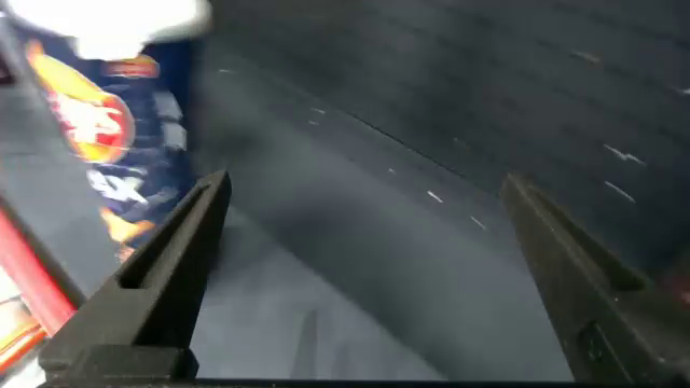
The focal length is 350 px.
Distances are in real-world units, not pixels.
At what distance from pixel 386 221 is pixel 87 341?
1.099 feet

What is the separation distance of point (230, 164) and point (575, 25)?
0.35 meters

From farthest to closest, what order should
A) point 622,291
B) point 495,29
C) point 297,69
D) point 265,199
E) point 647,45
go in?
1. point 297,69
2. point 265,199
3. point 495,29
4. point 647,45
5. point 622,291

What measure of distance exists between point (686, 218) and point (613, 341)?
0.29 meters

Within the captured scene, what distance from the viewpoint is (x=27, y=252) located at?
291mm

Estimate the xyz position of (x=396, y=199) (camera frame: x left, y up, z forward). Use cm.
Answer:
(-6.1, -0.8, 40.9)

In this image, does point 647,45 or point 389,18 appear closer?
point 647,45

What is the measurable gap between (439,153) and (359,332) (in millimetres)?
212

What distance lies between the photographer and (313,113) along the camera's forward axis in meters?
0.48

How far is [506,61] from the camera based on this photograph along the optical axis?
0.30 metres

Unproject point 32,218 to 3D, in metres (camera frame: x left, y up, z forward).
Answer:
(0.279, -0.023, 0.315)

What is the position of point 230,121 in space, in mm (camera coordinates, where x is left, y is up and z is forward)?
(152, 97, 473)

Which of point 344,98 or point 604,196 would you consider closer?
point 604,196

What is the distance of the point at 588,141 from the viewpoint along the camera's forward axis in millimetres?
295

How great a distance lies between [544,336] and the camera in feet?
1.03

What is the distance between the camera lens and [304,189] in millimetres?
402

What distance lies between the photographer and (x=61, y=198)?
33.8cm

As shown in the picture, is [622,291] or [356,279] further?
[356,279]

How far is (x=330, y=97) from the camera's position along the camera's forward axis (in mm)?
456

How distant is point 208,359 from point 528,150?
324 mm

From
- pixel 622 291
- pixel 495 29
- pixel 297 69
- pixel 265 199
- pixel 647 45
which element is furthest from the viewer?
pixel 297 69

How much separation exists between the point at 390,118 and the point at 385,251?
157mm

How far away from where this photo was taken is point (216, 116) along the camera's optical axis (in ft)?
1.57
